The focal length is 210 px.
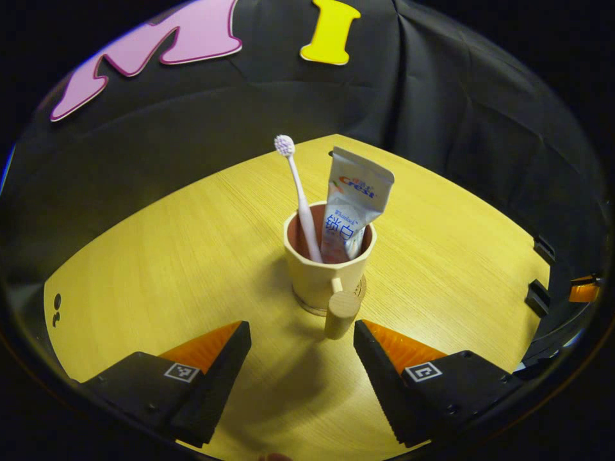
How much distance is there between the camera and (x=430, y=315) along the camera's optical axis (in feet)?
0.63

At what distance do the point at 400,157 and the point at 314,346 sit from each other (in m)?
0.53

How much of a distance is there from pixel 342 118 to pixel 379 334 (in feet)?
2.11

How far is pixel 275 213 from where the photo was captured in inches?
12.58

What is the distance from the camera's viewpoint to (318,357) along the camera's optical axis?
16.8cm

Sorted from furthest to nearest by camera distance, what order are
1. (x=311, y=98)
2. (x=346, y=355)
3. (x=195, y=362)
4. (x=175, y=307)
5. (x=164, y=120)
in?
(x=311, y=98) → (x=164, y=120) → (x=175, y=307) → (x=346, y=355) → (x=195, y=362)

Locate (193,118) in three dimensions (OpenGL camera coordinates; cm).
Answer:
(-21.3, 24.4, -28.8)

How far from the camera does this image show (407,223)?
11.95 inches

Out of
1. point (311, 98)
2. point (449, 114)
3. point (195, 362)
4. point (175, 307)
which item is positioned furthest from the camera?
point (449, 114)

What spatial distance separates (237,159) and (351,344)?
0.47 m

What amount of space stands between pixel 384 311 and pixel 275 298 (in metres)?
0.12

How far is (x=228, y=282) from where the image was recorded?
9.06 inches

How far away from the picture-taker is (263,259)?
0.26m

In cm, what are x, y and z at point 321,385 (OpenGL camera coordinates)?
(1.5, -17.1, -14.4)

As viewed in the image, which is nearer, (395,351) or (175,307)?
(395,351)

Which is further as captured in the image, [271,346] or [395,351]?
[271,346]

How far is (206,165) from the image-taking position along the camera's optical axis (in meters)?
0.39

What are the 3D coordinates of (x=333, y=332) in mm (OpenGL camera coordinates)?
(21, -90, -140)

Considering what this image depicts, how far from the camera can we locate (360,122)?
605 millimetres

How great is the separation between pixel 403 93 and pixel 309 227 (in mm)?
765

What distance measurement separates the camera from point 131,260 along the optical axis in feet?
0.79

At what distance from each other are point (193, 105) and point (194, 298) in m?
0.37

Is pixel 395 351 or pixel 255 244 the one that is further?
pixel 255 244
